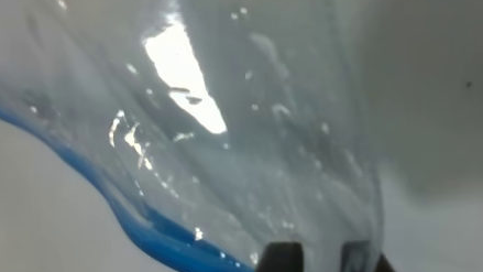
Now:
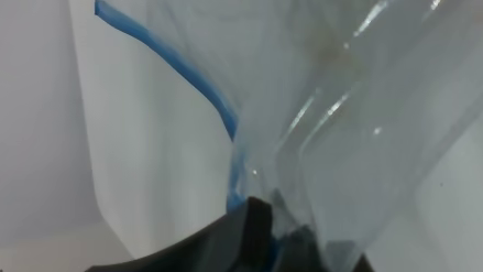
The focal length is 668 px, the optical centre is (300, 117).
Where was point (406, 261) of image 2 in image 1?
[59, 191]
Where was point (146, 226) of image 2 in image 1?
out of view
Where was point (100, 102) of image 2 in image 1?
out of view
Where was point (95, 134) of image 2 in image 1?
out of view
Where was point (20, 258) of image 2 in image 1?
out of view
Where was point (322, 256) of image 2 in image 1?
on the gripper
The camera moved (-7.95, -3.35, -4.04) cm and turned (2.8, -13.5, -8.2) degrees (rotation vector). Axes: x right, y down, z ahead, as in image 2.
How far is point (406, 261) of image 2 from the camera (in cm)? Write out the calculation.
Match in image 1: (59, 191)
Lens distortion: small
With the camera's turn undone = (59, 191) rotated by (-2.8, 13.5, 8.2) degrees = (215, 197)
Shift in x = 215 - 406 = -191 px
Pixels from centre = 215 - 300 = -85 px
Depth = (focal length × move right - pixels from centre × move ahead) / shift = (668 × (-7.95) - (-85) × (-4.04)) / (-191) = (-5310.6 - 343.4) / (-191) = -5654 / (-191) = 29.6 cm
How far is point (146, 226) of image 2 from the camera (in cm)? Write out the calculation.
Match in image 1: out of view, so can't triangulate
Depth ≈ 60.3 cm
